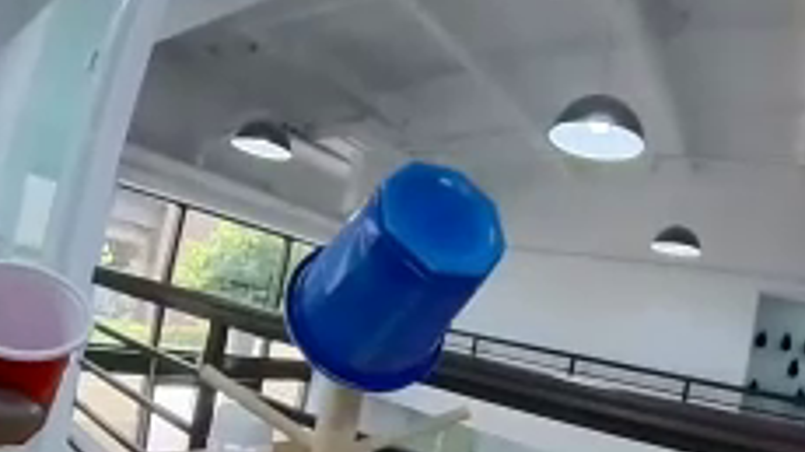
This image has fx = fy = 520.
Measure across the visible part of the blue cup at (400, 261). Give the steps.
Physical size ≈ 9.0 cm
Edge pixels: (332, 376), (454, 171)
Apparent size = √((454 − 332)² + (376 − 171)²) = 239 px
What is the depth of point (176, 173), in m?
4.701
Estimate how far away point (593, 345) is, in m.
6.593
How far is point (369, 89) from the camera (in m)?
5.459
